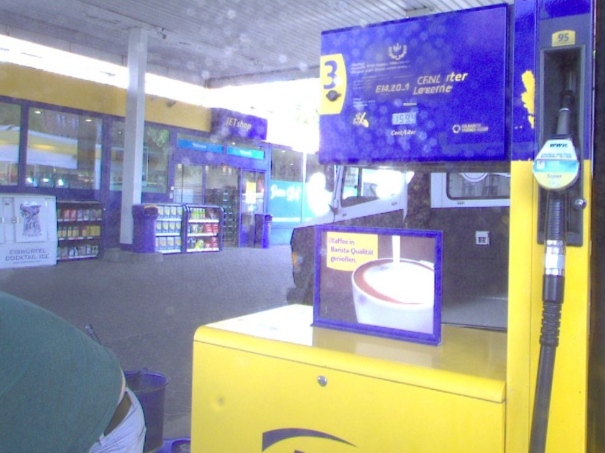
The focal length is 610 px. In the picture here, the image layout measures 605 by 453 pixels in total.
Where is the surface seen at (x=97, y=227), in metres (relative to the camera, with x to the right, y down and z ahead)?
(-4.07, 0.00, 12.18)

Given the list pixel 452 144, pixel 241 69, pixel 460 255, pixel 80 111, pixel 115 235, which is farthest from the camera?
pixel 241 69

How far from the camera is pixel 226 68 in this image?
1588 cm

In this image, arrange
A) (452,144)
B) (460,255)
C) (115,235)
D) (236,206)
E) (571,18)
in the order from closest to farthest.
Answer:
(452,144) < (571,18) < (460,255) < (115,235) < (236,206)

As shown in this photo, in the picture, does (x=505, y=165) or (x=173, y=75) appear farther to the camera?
(x=173, y=75)

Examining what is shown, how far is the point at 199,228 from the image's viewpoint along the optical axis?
1471cm

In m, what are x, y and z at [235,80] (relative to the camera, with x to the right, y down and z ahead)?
(-1.89, -3.95, 16.92)

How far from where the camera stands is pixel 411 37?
1.52 m

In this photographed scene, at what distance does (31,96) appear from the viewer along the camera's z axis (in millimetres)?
11219

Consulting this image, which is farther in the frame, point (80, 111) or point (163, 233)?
point (163, 233)

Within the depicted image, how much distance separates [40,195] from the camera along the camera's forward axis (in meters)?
10.7

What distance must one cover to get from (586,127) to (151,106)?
13.2m

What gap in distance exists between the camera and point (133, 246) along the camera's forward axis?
12.5 metres

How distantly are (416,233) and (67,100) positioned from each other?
28.2ft

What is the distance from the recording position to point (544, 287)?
5063mm

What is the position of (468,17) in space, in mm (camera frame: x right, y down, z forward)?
(344, -420, 1238)

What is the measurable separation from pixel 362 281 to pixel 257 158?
38.1 feet

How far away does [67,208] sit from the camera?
11.6m

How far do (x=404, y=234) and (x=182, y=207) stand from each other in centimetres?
954

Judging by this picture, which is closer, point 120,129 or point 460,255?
point 460,255

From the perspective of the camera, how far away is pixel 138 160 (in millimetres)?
12420

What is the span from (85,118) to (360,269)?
9618 mm

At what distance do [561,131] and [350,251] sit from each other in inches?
185
